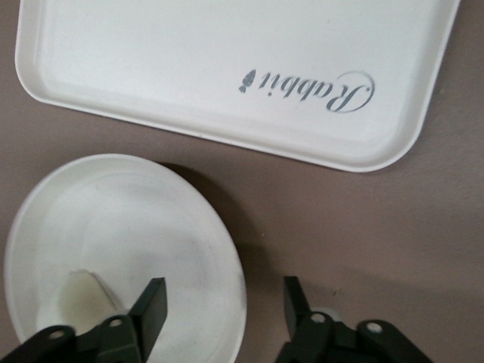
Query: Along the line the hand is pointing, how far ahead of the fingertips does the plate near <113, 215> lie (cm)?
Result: 7.2
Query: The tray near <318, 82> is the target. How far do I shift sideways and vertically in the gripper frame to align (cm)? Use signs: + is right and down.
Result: (+6.0, -12.1)
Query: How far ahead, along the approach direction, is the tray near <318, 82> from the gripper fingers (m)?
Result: 0.040
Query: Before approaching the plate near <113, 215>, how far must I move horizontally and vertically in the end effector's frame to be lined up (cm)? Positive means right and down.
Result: (-9.2, -2.5)
